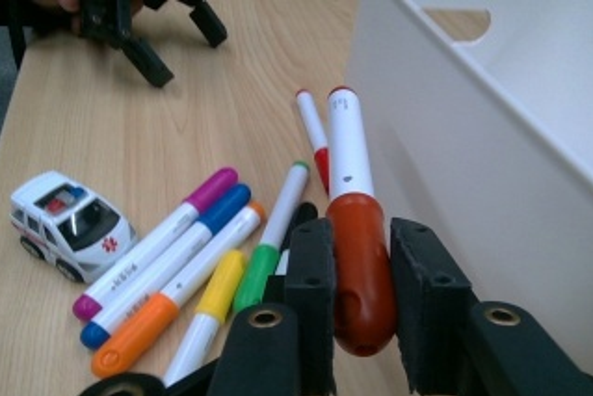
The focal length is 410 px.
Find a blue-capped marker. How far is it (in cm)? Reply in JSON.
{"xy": [183, 250], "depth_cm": 23.7}
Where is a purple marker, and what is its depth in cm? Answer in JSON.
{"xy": [101, 292], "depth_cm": 21.1}
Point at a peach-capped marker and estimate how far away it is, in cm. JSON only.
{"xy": [134, 339], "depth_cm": 19.9}
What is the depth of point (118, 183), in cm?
28.0
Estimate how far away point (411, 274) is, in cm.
8.1
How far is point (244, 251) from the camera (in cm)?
26.0
